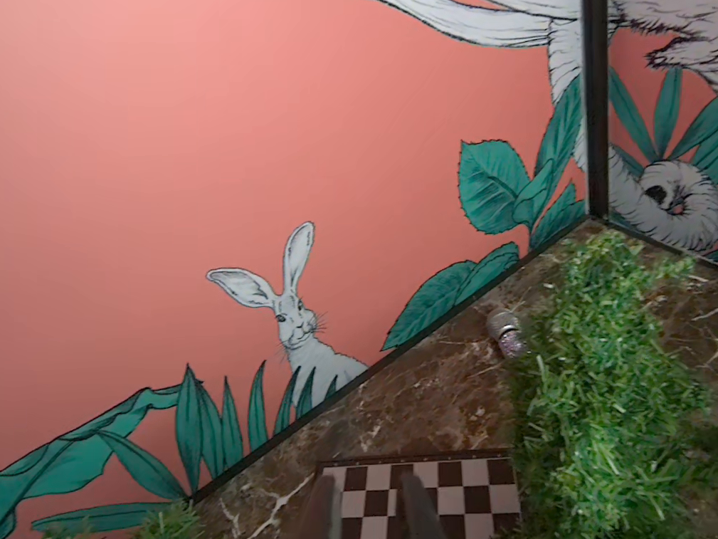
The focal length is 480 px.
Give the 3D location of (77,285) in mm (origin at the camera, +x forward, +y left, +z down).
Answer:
(588, 340, 16)

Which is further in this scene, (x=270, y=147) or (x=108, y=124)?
(x=270, y=147)

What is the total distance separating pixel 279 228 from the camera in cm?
69.4

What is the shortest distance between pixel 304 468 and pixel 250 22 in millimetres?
588

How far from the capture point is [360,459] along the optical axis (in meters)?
0.69

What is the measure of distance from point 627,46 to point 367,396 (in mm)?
714

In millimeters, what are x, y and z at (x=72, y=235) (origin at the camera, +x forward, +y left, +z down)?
(565, 335, -40)

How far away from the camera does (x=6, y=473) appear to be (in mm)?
630

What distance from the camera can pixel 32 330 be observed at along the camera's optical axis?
0.58 metres

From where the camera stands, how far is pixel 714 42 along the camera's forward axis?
2.210 feet

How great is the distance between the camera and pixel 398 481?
64.7 cm

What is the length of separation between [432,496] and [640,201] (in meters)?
0.68

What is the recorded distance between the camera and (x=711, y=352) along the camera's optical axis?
2.234ft

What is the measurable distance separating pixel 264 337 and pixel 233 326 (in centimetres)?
5.4

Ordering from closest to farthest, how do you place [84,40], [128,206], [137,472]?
[84,40] → [128,206] → [137,472]

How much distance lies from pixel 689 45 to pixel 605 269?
63.6 cm

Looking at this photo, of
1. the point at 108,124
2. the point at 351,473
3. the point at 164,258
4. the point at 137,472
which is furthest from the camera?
the point at 137,472

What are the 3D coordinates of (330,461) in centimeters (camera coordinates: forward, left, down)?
(70.4, 4.1, 25.1)

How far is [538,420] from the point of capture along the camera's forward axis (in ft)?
1.10

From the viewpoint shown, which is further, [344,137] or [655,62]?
[655,62]

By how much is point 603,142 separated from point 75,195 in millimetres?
906

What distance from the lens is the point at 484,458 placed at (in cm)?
63.7

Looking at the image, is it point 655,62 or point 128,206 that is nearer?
point 128,206
